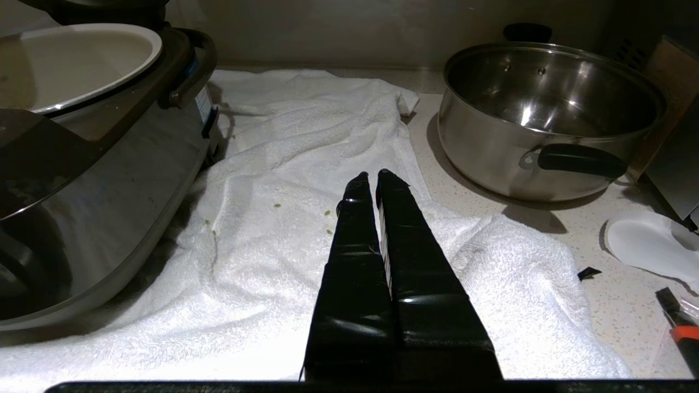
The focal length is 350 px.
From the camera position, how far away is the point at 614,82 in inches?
16.45

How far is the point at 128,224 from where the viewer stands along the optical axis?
290mm

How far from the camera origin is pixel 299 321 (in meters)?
0.303

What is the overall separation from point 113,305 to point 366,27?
526 millimetres

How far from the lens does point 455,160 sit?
1.392 feet

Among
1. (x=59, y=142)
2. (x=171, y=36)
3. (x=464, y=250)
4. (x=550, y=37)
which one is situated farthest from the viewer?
(x=550, y=37)

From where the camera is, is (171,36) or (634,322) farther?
(171,36)

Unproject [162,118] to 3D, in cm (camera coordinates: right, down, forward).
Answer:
(-17.9, -7.5, 32.9)

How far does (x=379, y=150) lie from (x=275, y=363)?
0.954ft

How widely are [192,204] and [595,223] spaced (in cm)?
46.1

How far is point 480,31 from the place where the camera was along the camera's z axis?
1.832 ft

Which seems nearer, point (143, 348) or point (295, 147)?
point (143, 348)

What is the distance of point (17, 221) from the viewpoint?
0.706ft

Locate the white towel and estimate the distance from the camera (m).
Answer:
[306,136], 0.493 m

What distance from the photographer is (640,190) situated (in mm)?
425

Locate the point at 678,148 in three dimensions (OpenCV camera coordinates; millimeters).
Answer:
(347, -51, 367)

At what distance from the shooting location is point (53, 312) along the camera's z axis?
10.20 inches

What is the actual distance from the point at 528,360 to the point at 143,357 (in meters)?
0.294
